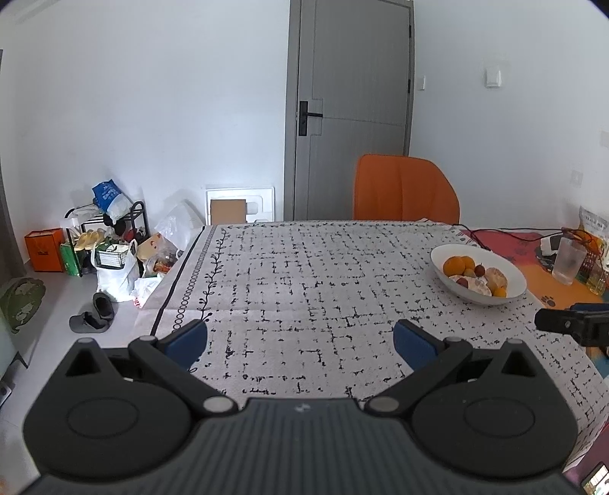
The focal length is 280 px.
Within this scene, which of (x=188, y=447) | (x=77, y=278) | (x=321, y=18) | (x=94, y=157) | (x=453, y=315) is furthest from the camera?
(x=77, y=278)

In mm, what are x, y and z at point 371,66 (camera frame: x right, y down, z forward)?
(477, -1287, 1585)

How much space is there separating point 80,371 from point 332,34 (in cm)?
206.0

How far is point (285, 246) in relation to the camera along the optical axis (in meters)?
0.592

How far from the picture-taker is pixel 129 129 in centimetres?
154.5

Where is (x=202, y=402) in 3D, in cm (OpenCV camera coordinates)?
(-2.4, 3.6, 5.9)

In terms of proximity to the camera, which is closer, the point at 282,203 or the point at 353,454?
the point at 353,454

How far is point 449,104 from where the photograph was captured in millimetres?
1321

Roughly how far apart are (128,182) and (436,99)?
2149 millimetres

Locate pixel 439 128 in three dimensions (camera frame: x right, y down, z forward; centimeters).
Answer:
(84.2, -77.0, 145.9)

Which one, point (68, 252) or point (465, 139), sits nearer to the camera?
point (465, 139)

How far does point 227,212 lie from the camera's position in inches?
73.38

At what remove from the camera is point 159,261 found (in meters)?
1.696

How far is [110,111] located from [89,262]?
1137mm

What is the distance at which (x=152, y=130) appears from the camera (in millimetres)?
1587

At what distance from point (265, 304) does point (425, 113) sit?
1776mm

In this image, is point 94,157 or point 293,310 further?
point 94,157

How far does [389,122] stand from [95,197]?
2.092 m

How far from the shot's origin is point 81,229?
167.0cm

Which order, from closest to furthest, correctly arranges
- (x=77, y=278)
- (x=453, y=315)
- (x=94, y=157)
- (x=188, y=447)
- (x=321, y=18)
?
(x=188, y=447)
(x=453, y=315)
(x=321, y=18)
(x=94, y=157)
(x=77, y=278)

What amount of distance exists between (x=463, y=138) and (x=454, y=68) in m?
0.442

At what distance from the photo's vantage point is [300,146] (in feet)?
5.851

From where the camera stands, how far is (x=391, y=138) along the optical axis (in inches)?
72.19
